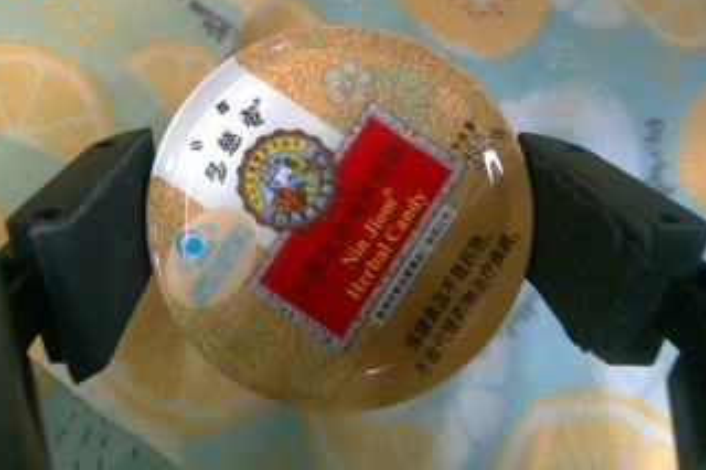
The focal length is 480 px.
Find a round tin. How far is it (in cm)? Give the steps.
Pixel: (340, 190)
Edge pixels: (148, 218), (530, 218)
Size in pixels = 530 - 148 = 382 px
Physical size ≈ 6.6 cm
Distance = focal length * physical size / size in pixels = 480 * 6.6 / 382 = 8.3 cm
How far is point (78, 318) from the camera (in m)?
0.071
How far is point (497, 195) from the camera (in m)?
0.082
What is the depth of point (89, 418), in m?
0.111
